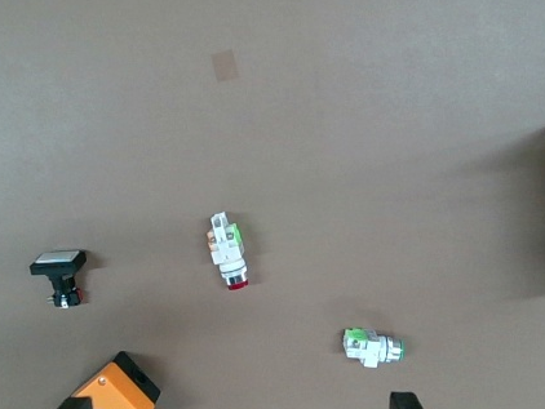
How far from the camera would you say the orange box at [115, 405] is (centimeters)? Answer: 51.5cm
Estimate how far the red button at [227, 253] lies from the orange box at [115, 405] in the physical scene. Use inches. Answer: 7.8in
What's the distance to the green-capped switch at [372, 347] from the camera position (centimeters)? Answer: 53.4cm
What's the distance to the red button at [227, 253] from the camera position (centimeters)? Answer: 52.8cm
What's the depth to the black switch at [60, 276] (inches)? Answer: 21.3in
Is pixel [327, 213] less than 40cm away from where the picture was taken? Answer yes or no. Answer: no
